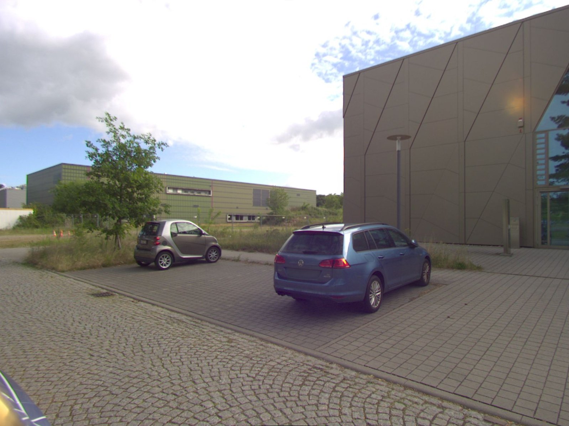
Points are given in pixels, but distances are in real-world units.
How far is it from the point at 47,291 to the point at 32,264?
6.30m

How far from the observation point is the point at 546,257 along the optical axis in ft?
39.9

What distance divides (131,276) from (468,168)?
1527cm

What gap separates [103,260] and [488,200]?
53.3 ft

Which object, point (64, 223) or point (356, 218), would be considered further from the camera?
point (64, 223)

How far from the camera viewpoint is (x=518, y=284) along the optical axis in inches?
308

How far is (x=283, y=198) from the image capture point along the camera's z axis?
71.4 metres

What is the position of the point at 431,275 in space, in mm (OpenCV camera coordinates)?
(3371, 1391, 8048)

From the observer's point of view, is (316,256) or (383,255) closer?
(316,256)

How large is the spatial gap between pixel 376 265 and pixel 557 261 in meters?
8.90

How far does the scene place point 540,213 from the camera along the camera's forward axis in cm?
1494

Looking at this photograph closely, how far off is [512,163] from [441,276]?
384 inches

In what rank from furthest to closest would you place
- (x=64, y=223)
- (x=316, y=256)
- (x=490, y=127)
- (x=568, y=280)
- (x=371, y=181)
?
(x=64, y=223) > (x=371, y=181) > (x=490, y=127) > (x=568, y=280) > (x=316, y=256)

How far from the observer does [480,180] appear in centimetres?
1647

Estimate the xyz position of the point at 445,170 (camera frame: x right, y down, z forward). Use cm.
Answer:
(803, -203, 1754)

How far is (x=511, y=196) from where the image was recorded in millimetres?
15597

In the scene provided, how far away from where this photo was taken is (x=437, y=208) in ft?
58.3

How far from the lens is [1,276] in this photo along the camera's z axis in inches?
399

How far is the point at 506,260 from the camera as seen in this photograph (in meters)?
11.7

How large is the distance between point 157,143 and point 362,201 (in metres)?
11.8

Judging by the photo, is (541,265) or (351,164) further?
(351,164)

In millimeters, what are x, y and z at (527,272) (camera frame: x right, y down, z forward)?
(6503, 1547, 9366)

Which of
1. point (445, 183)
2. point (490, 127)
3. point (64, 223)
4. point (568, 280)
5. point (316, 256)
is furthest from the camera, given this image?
point (64, 223)
